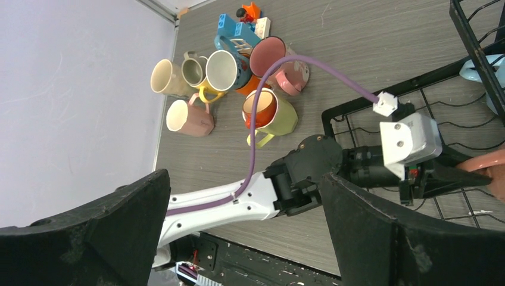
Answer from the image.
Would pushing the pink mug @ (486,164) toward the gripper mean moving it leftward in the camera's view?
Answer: yes
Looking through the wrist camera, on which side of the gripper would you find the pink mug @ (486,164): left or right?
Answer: right
